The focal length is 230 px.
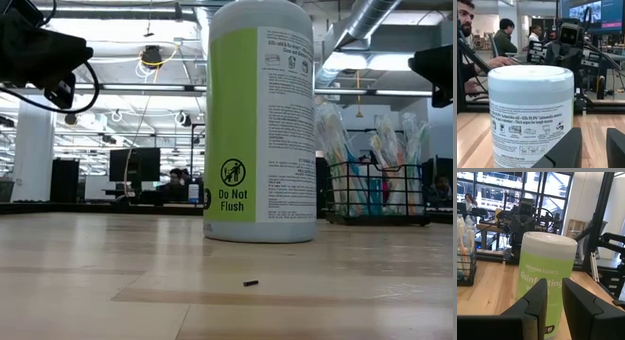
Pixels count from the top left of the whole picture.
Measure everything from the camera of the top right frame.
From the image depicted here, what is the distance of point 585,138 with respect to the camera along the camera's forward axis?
574mm

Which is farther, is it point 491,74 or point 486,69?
point 486,69

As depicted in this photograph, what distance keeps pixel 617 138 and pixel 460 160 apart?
47.0 centimetres

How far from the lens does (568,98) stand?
0.815 ft

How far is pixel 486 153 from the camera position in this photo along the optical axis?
1.691ft

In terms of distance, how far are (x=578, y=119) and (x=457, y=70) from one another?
41.0cm

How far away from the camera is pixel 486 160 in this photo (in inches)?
19.09

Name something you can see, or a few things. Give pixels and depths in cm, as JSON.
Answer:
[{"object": "canister", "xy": [531, 121], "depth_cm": 23.7}]

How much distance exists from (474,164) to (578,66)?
312 mm

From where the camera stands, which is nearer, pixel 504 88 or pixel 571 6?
pixel 504 88

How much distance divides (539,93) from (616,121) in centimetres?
52.0

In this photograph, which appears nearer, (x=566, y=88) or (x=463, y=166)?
(x=566, y=88)

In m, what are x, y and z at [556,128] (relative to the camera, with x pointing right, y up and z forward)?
(0.017, -0.048, 0.244)

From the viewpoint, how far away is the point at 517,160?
0.25 metres

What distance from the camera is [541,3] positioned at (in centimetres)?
518.1

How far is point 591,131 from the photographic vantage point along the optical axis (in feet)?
2.03

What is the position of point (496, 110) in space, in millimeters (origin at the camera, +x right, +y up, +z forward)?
(-47, -29, 253)

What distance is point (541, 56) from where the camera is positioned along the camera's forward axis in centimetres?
58.1
